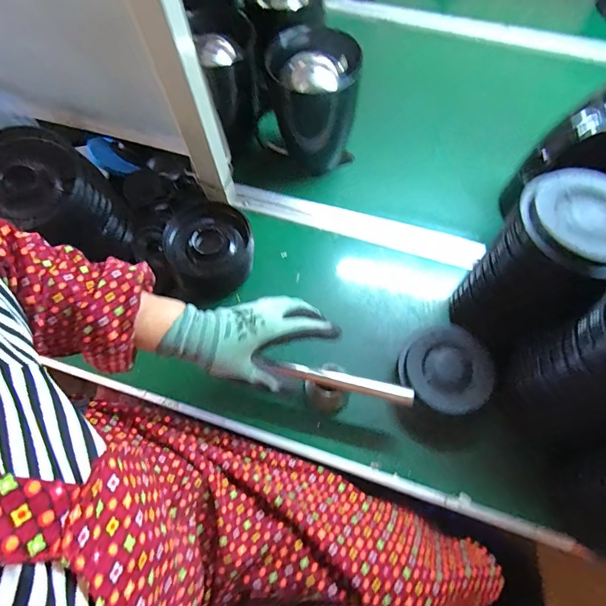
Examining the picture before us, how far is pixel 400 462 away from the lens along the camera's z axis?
1.602ft

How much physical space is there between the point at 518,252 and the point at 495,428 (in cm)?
21.1

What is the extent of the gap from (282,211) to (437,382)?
0.364 meters

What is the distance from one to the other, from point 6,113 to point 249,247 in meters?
0.470

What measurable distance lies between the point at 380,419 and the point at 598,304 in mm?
276

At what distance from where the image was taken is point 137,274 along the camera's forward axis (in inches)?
14.24

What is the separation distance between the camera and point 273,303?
1.424 feet

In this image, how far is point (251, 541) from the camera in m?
0.364

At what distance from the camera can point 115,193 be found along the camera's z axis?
0.615 meters

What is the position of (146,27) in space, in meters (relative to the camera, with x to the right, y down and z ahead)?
(-0.199, -0.351, 0.487)

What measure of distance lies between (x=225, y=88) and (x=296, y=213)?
21.2cm

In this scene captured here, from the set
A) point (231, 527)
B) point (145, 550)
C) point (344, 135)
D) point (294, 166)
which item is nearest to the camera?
point (145, 550)

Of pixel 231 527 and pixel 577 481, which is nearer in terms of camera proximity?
pixel 231 527

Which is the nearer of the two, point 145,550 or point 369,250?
point 145,550

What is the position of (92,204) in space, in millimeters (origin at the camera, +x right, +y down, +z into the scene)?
(-271, -127, 491)

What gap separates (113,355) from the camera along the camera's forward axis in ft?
1.199

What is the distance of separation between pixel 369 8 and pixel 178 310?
0.792 m

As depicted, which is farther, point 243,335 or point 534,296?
point 534,296

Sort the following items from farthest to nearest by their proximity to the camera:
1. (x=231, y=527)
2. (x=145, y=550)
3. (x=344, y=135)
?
(x=344, y=135), (x=231, y=527), (x=145, y=550)

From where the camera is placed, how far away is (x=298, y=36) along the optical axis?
21.44 inches

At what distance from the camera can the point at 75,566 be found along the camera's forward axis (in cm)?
19.1

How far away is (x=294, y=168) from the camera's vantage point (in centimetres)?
69.0

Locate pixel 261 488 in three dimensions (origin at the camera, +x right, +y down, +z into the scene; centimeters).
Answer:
(-4.2, 18.8, 38.8)
